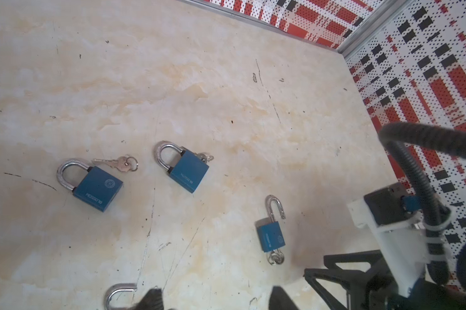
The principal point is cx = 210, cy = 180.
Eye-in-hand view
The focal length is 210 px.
(1) pos of the key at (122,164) relative to cam, x forward, y left, z up, in inches
Solution: (10.2, 4.5, 0.8)
(2) What is the position of the blue padlock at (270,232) relative to the gripper's fingertip point, as x, y, z in inches with camera axes x forward, y left, z up?
Solution: (8.2, -3.1, -0.8)
